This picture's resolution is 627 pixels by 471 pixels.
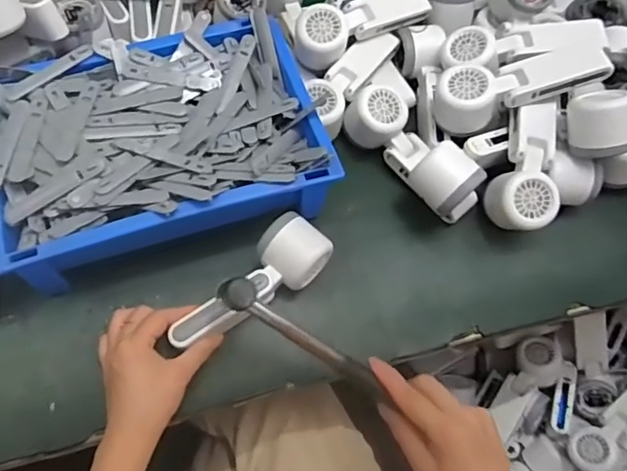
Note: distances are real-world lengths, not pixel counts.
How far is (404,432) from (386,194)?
247 millimetres

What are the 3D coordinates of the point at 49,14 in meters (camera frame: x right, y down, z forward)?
(-0.261, -0.218, 0.517)

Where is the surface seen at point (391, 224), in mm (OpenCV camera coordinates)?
(80, -12, 568)

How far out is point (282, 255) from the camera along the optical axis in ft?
1.639

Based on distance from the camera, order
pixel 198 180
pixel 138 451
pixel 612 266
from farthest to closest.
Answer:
pixel 612 266 → pixel 198 180 → pixel 138 451

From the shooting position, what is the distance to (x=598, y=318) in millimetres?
765

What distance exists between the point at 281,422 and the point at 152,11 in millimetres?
476

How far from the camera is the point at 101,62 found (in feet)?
1.731

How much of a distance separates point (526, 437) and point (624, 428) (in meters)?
0.128

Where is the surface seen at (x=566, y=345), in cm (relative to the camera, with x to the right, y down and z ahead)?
(36.3, 15.8, 81.0)

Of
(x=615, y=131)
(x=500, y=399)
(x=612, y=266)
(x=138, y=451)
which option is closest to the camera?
(x=138, y=451)

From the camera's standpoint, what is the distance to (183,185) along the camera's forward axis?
1.542ft

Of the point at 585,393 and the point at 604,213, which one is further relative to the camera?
the point at 585,393

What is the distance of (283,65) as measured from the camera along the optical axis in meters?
0.545

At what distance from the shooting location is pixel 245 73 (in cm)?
53.9

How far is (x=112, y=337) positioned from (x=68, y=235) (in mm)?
96

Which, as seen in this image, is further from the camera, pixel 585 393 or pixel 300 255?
pixel 585 393

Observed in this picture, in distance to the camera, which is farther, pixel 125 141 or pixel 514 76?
pixel 514 76

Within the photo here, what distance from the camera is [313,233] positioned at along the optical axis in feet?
1.693

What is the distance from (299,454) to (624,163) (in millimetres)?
464

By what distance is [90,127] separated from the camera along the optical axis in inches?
19.22

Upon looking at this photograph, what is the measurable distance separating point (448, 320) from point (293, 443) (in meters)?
0.217

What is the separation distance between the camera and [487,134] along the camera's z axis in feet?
1.858
